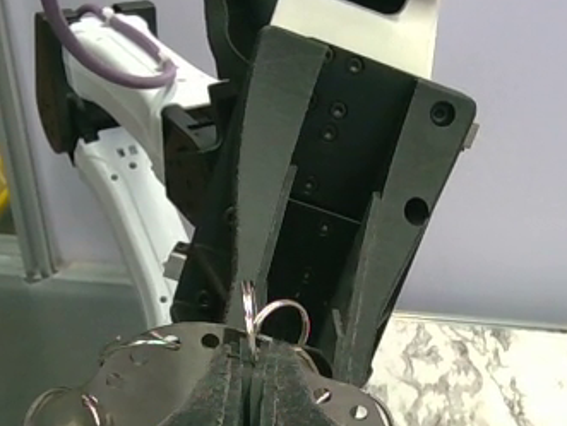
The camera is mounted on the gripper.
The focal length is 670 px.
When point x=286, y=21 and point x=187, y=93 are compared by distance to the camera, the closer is point x=286, y=21.
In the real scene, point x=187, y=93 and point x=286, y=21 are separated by 19.8 cm, point to point.
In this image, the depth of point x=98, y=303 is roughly 78.4 cm.
